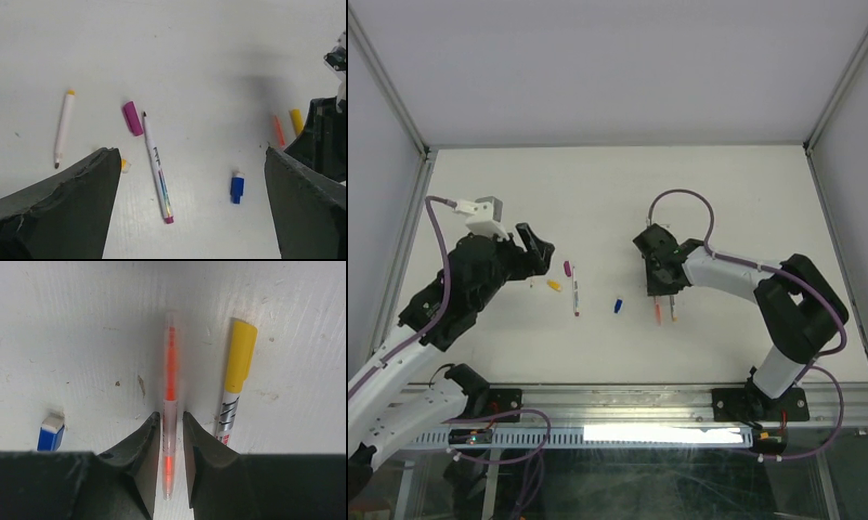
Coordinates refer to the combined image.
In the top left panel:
Q1. Is the purple cap at (131, 118) beyond where the jaws end up after a 0.2 m advance along their pointing direction?
A1. No.

Q2. Figure out whether the purple cap at (131, 118) lies left or right of the hand.
A2. Left.

Q3. how much left or right till im lined up with the blue cap at (238, 187)
A3. 0.059 m right.

Q4. how far till the fingertips are even with the blue cap at (238, 187)
A4. Around 0.108 m.

